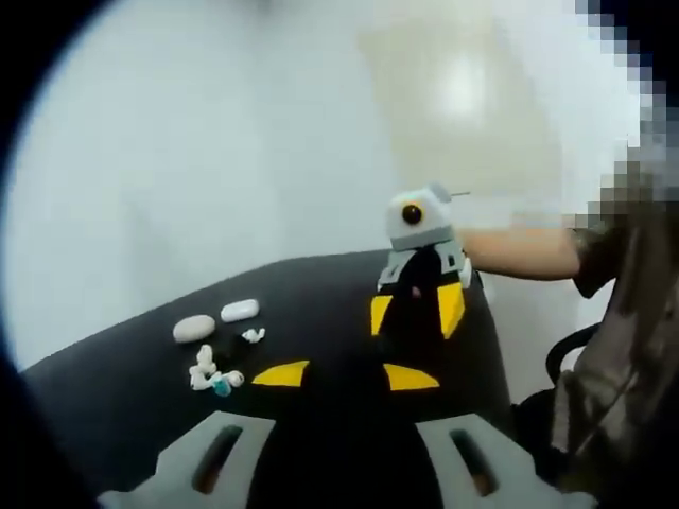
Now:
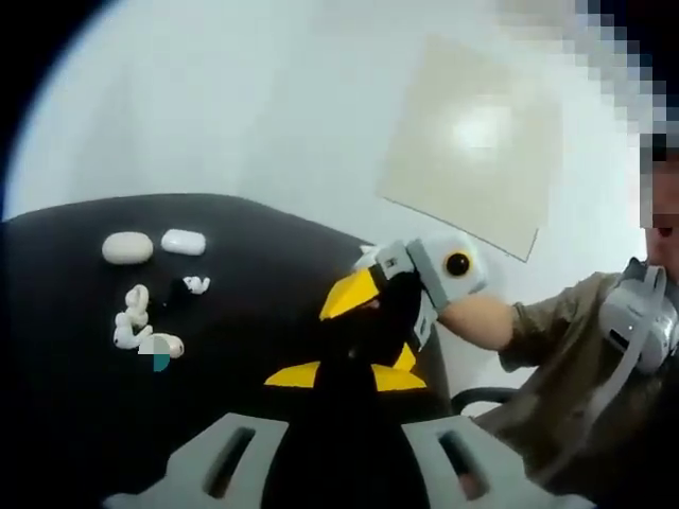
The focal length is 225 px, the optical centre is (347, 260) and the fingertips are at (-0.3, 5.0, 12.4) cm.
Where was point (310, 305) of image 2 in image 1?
[360, 324]
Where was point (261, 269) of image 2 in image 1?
[309, 308]
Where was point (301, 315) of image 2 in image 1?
[350, 335]
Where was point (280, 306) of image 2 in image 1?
[326, 330]
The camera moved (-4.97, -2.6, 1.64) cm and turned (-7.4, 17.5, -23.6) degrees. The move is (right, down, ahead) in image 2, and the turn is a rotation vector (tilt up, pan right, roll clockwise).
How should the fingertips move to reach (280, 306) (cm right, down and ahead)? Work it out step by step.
Same point in image 1: (326, 330)
Lens distortion: small
Corrected for the turn = (326, 330) rotated by (7.4, -17.5, 23.6) degrees = (233, 275)
Shift in x = 233 − 280 = -47 px
Pixels from centre = 233 − 347 = -114 px
Depth = (focal length × move right − pixels from centre × move ahead) ÷ shift = (225 × (-4.97) − (-114) × 1.64) ÷ (-47) = (-1118.25 − (-186.96)) ÷ (-47) = -931.29 ÷ (-47) = 19.8 cm
Right of the camera ≈ -6.2 cm
Down from the camera ≈ 4.3 cm
Offset = (right, down, depth) − fingertips = (-6.2, 4.3, 19.8) − (-0.3, 5.0, 12.4) = (-5.9, -0.7, 7.4) cm
Would closing now pinch that exact spot? no
